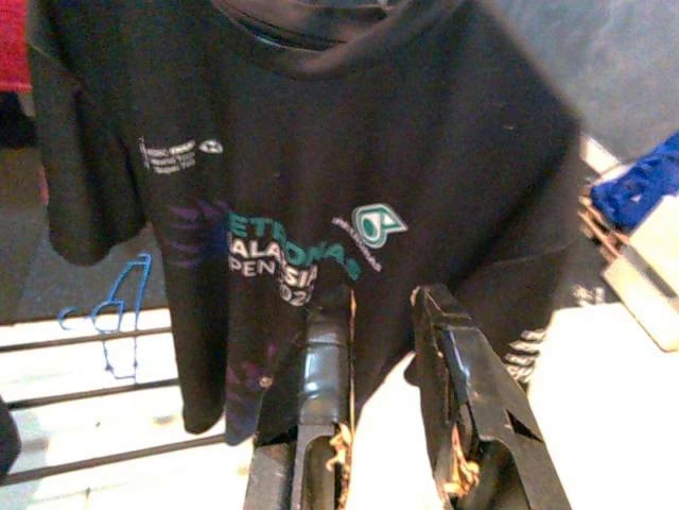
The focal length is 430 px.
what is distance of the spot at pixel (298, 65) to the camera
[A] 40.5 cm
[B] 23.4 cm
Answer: B
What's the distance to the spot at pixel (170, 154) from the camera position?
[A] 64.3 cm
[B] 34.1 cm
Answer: B
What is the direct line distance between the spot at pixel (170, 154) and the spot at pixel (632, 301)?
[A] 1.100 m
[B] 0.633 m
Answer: A
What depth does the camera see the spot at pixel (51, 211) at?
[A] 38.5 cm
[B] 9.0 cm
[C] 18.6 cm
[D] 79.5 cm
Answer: A
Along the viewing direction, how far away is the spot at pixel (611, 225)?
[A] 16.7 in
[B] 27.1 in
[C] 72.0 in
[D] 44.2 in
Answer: D
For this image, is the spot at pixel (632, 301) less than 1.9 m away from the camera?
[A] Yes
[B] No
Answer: A
